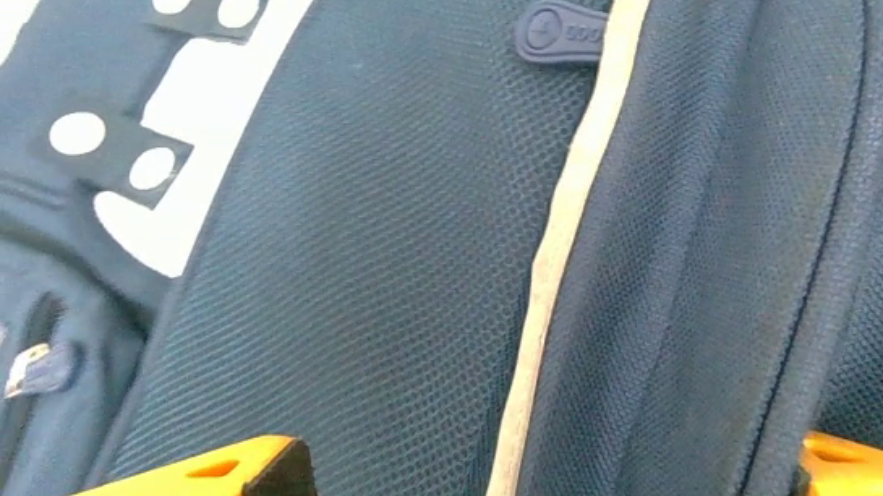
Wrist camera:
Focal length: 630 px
(1) Compute the x-y correction (tool frame, no approach) needed to point the gripper at the bag at (x=553, y=185). A rough figure will do. Spell it out.
Solution: one centimetre right; three centimetres up
(2) Should the TCP slide left or right to align with the zip slider at (x=41, y=368)?
Solution: left
(3) Should the end effector go left or right so it's aligned with the zipper at (x=49, y=312)?
Solution: left
(4) How far forward until the jaws are level with the zipper at (x=49, y=312)? A rough figure will do. Spell it out.
Solution: nine centimetres
